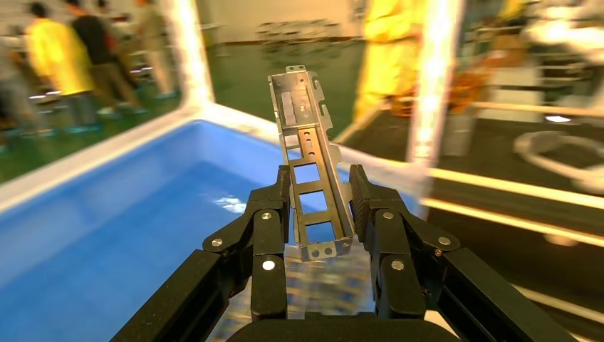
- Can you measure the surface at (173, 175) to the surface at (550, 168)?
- As the crow flies, the surface at (173, 175) to the surface at (550, 168) is 1132 mm.
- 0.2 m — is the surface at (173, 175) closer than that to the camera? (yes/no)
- No.
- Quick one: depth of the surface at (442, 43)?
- From the lens, the surface at (442, 43) is about 390 mm away.
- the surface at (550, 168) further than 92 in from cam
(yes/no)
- No.
